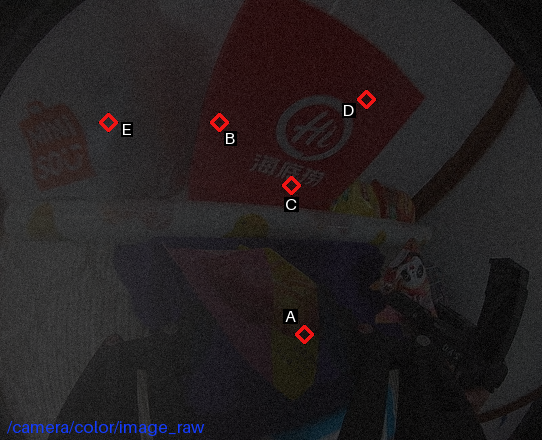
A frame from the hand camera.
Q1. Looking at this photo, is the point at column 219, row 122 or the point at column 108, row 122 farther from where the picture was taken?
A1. The point at column 219, row 122

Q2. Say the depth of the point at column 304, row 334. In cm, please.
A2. ~9.7 centimeters

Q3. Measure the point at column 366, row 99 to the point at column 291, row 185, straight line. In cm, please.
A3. ~14.8 centimeters

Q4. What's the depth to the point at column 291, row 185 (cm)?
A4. ~26.9 centimeters

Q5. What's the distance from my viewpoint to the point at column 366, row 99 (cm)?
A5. ~16.5 centimeters

